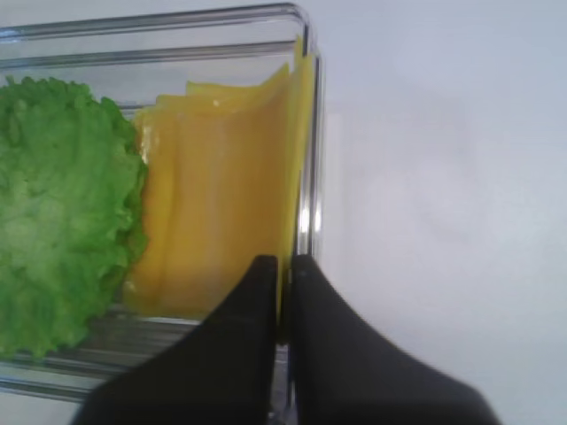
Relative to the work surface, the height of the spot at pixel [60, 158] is 34 millimeters.
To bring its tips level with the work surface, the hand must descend 75 millimeters.
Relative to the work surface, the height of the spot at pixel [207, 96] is 26 millimeters.
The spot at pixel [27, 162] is 33 millimeters above the work surface.
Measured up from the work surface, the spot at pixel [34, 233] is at 35 millimeters.
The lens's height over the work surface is 196 millimeters.
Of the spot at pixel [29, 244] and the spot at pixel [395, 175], the spot at pixel [29, 244] is higher.
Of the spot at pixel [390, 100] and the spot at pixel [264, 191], the spot at pixel [264, 191] is higher.
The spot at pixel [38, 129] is 35 millimeters above the work surface.
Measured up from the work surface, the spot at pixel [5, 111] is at 34 millimeters.
